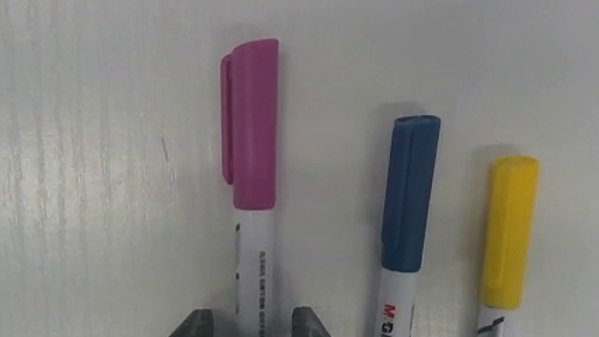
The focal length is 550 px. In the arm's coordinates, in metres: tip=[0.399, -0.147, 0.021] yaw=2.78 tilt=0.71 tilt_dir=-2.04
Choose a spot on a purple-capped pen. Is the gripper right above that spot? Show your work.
Purple-capped pen: pixel (250, 309)
Where the gripper would land: (251, 319)
Offset right in the picture ≈ -0.001 m
Offset up in the picture ≈ 0.003 m
Picture right, in the arm's axes = (cos(yaw), sin(yaw)) = (cos(2.78), sin(2.78)) = (-0.935, 0.354)
Picture up, in the arm's axes = (-sin(yaw), cos(yaw)) = (-0.354, -0.935)
Move = offset right * picture right + offset up * picture up = -0.001 * (-0.935, 0.354) + 0.003 * (-0.354, -0.935) = (0.000, -0.003) m
Target = tip + move = (0.399, -0.147) + (0.000, -0.003) = (0.399, -0.150) m
Length of the move = sqrt(0.000^2 + (-0.003)^2) = 0.003 m
Lined up (within 0.02 m)? 0.003 < 0.02, so yes
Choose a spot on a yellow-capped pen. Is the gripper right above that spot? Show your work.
Yellow-capped pen: pixel (500, 281)
Where the gripper would land: (251, 319)
Offset right in the picture ≈ 0.068 m
Offset up in the picture ≈ 0.010 m
Picture right, in the arm's axes = (cos(yaw), sin(yaw)) = (cos(2.78), sin(2.78)) = (-0.935, 0.354)
Picture up, in the arm's axes = (-sin(yaw), cos(yaw)) = (-0.354, -0.935)
Move = offset right * picture right + offset up * picture up = 0.068 * (-0.935, 0.354) + 0.010 * (-0.354, -0.935) = (-0.067, 0.015) m
Target = tip + move = (0.399, -0.147) + (-0.067, 0.015) = (0.332, -0.132) m
Length of the move = sqrt((-0.067)^2 + 0.015^2) = 0.069 m
Lined up (within 0.02 m)? 0.069 >= 0.02, so no
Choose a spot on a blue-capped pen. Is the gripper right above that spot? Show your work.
Blue-capped pen: pixel (401, 252)
Where the gripper would land: (251, 319)
Offset right in the picture ≈ 0.039 m
Offset up in the picture ≈ 0.018 m
Picture right, in the arm's axes = (cos(yaw), sin(yaw)) = (cos(2.78), sin(2.78)) = (-0.935, 0.354)
Picture up, in the arm's axes = (-sin(yaw), cos(yaw)) = (-0.354, -0.935)
Move = offset right * picture right + offset up * picture up = 0.039 * (-0.935, 0.354) + 0.018 * (-0.354, -0.935) = (-0.043, -0.003) m
Target = tip + move = (0.399, -0.147) + (-0.043, -0.003) = (0.356, -0.150) m
Length of the move = sqrt((-0.043)^2 + (-0.003)^2) = 0.043 m
Lined up (within 0.02 m)? 0.043 >= 0.02, so no
